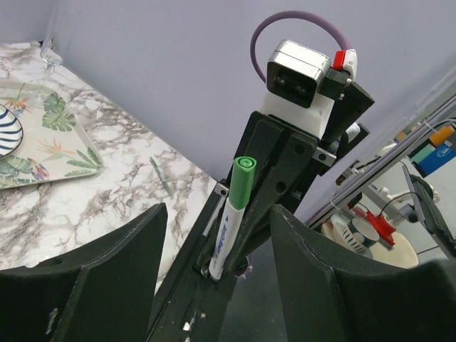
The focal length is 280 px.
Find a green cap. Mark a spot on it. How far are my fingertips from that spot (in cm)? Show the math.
Where the fingertips would meet: at (217, 209), depth ~ 14.9 cm
Green cap: at (244, 165), depth ~ 14.8 cm
Ahead = object depth - fingertip depth = 14.8 - 14.9 = -0.1 cm
Right of the fingertips ~ 1.4 cm
Down from the fingertips ~ -2.3 cm
Total distance = sqrt(ahead**2 + right**2 + down**2) = sqrt((-0.1)**2 + 1.4**2 + (-2.3)**2) = 2.7 cm
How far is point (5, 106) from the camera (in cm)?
60.5
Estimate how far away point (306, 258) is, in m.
0.078
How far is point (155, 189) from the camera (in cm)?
71.9
